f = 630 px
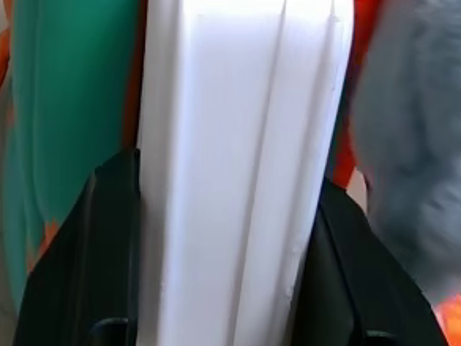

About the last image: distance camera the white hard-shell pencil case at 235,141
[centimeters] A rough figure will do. Approx. 10 centimetres
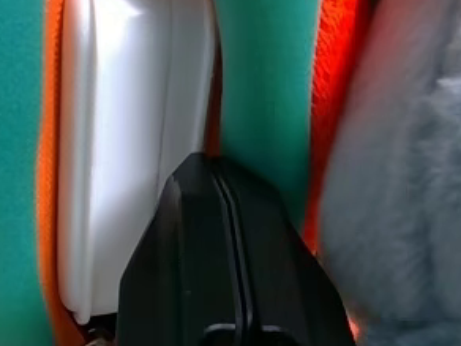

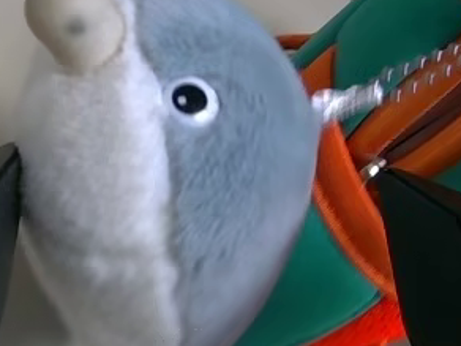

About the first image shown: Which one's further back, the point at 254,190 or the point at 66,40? The point at 66,40
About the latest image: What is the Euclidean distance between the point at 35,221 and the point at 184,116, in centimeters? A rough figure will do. Approx. 4 centimetres
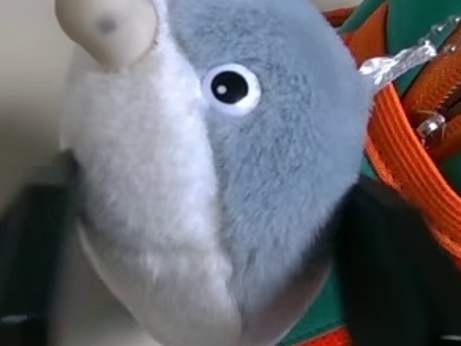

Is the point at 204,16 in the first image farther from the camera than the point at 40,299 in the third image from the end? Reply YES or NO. NO
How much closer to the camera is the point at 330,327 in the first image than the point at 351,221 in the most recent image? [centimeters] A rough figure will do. 2 centimetres
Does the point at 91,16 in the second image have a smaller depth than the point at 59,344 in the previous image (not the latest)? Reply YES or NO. YES
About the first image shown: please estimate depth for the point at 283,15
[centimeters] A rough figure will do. Approx. 9 centimetres
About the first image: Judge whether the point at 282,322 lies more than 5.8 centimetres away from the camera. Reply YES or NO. YES
